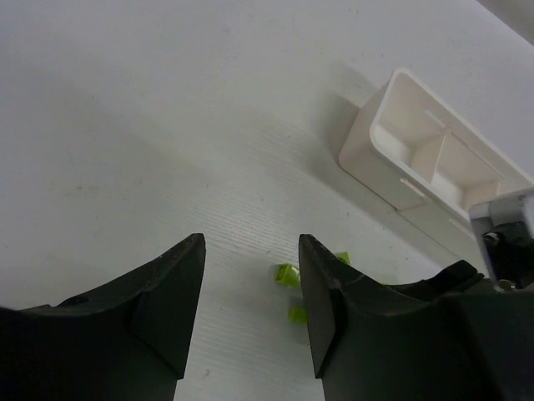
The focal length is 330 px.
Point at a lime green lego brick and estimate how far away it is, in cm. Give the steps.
Position in the image: (288, 275)
Edge pixels: (285, 286), (291, 265)
Apparent size = √((291 - 285)² + (286 - 265)²) = 22 px
Real size ≈ 1.7 cm
Distance = focal length × real size / apparent size = 330 × 1.7 / 22 = 25.5 cm
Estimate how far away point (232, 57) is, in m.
0.298
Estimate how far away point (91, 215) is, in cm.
22.7
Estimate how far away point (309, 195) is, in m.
0.299
